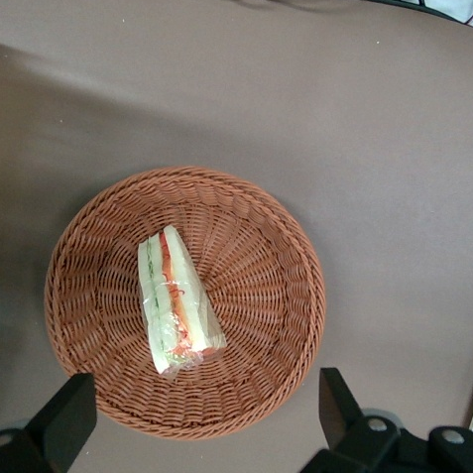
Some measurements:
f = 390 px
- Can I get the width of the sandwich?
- 2.4 inches.
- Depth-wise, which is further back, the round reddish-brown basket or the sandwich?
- The round reddish-brown basket.
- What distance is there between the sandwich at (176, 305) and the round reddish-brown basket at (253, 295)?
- 4.4 inches.
